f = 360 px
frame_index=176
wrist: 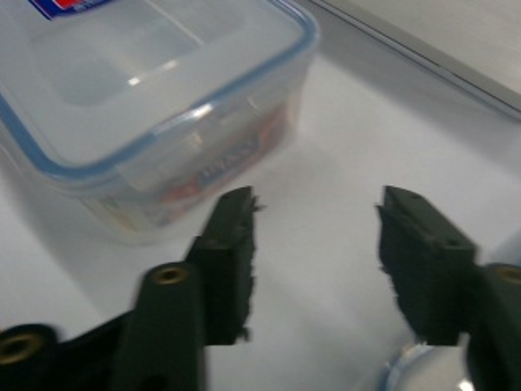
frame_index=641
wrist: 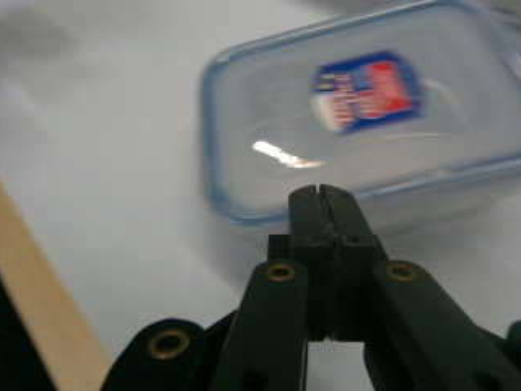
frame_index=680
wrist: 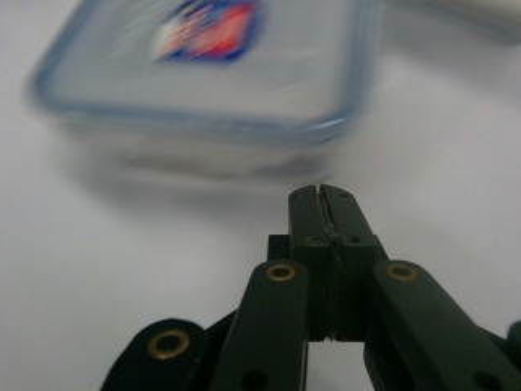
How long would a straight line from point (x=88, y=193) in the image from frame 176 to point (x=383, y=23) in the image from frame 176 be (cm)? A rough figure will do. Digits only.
21
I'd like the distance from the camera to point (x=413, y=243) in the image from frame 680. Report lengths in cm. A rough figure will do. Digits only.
14
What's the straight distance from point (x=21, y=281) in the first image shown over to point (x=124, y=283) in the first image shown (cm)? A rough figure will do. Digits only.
5
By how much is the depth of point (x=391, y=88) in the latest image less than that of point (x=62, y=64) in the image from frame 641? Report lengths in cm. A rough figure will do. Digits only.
10
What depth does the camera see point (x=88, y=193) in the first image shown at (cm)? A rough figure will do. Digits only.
12
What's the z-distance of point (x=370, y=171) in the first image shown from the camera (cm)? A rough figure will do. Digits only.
19
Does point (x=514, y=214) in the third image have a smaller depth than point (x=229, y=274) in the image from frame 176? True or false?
false
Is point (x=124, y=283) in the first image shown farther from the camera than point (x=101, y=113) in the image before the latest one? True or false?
false
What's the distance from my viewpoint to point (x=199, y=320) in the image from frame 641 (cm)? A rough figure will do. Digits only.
16
